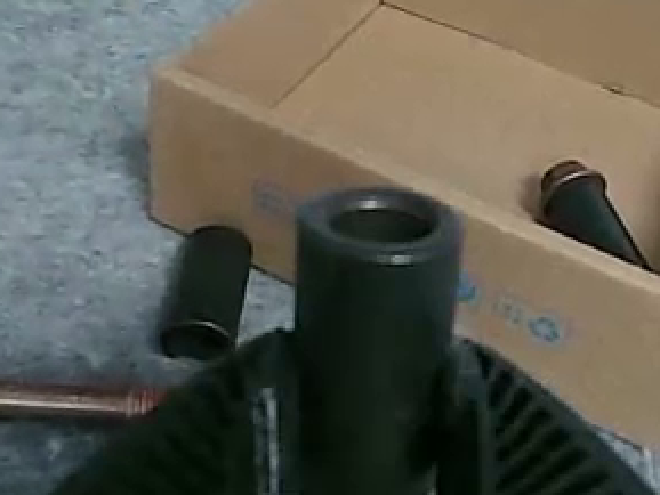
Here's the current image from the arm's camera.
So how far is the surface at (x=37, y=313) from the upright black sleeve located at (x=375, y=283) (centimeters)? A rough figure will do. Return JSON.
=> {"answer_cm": 17}
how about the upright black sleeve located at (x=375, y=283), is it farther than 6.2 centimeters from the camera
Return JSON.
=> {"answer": true}
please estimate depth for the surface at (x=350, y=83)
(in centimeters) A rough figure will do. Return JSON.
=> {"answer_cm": 35}
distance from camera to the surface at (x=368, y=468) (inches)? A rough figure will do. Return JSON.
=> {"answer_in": 5}
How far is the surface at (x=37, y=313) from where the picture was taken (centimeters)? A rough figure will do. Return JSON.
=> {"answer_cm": 27}
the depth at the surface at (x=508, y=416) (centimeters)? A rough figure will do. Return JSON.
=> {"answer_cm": 12}
